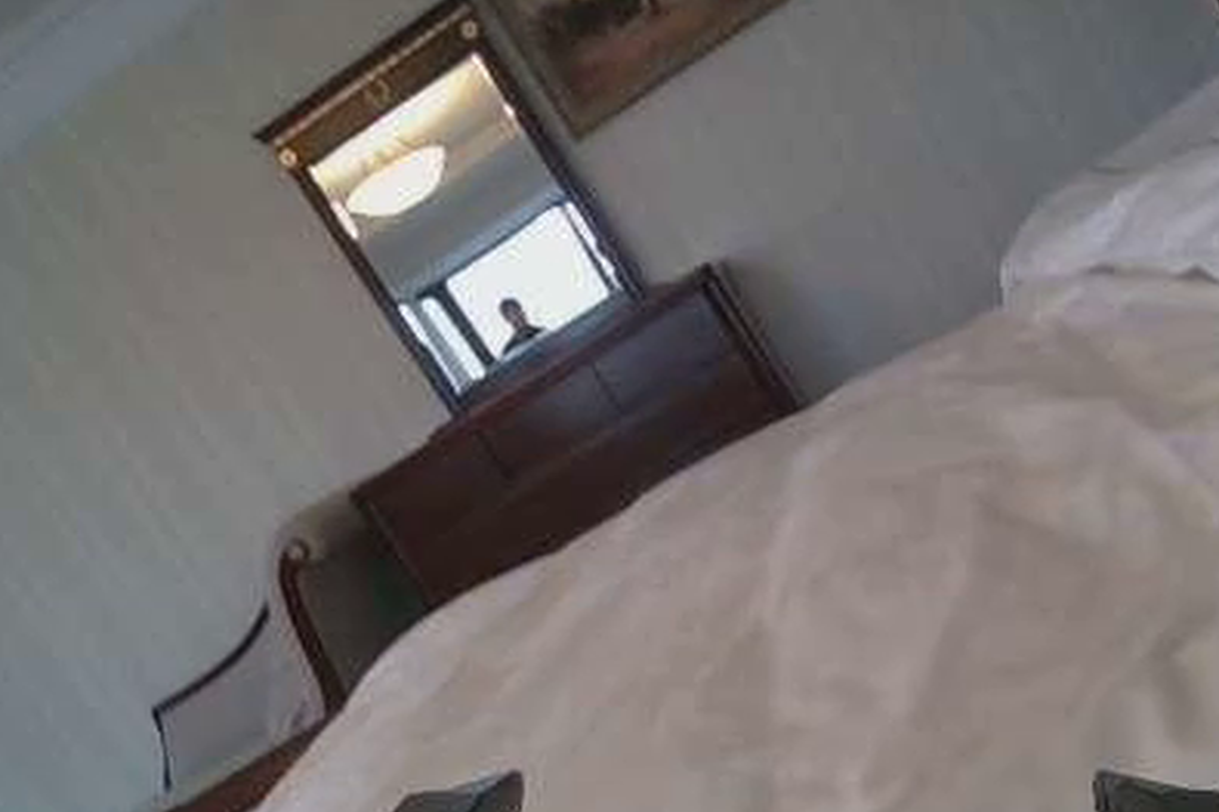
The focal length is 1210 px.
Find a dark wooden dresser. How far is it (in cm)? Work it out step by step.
Position in the image: (668, 378)
Edge pixels: (390, 541), (753, 330)
Size in pixels = sqrt((753 - 390)^2 + (541 - 330)^2) = 420 px
Physical size ≈ 114.5 cm
Depth = focal length * physical size / size in pixels = 1210 * 114.5 / 420 = 329.9 cm
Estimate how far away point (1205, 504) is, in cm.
56.3
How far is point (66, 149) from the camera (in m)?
3.565
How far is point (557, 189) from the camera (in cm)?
352.0
